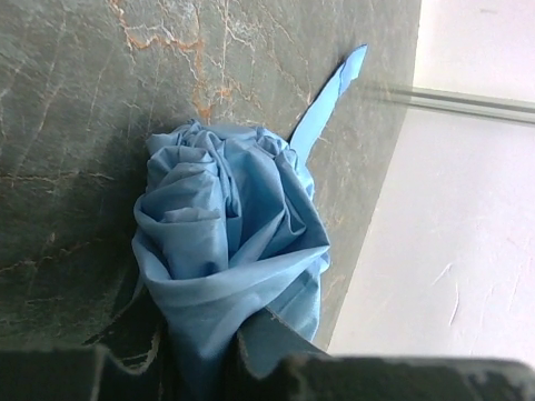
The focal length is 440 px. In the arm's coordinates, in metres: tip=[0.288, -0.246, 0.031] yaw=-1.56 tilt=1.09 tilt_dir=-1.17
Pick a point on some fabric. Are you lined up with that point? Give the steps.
Fabric: at (229, 243)
Going straight down, the gripper lands at: (143, 254)
Error right in the image ~ -0.018 m (measured parallel to the ground, though from here the point appears right of the landing spot)
Error up in the image ~ 0.028 m
Image right, in the arm's axes = (cos(yaw), sin(yaw)) = (cos(-1.56), sin(-1.56)) = (0.011, -1.000)
Image up, in the arm's axes = (-sin(yaw), cos(yaw)) = (1.000, 0.011)
Move = error right * image right + error up * image up = -0.018 * (0.011, -1.000) + 0.028 * (1.000, 0.011) = (0.028, 0.018) m
Target = tip + move = (0.288, -0.246) + (0.028, 0.018) = (0.316, -0.228) m
Length of the move = sqrt(0.028**2 + 0.018**2) = 0.033 m
Lined up (within 0.02 m)? 0.033 >= 0.02, so no
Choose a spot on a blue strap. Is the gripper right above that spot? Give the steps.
Blue strap: at (314, 121)
Going straight down, the gripper lands at: (143, 254)
Error right in the image ~ 0.184 m
Error up in the image ~ 0.000 m
Image right, in the arm's axes = (cos(yaw), sin(yaw)) = (cos(-1.56), sin(-1.56)) = (0.011, -1.000)
Image up, in the arm's axes = (-sin(yaw), cos(yaw)) = (1.000, 0.011)
Move = error right * image right + error up * image up = 0.184 * (0.011, -1.000) + 0.000 * (1.000, 0.011) = (0.002, -0.184) m
Target = tip + move = (0.288, -0.246) + (0.002, -0.184) = (0.290, -0.430) m
Length of the move = sqrt(0.002**2 + (-0.184)**2) = 0.184 m
Lined up (within 0.02 m)? 0.184 >= 0.02, so no
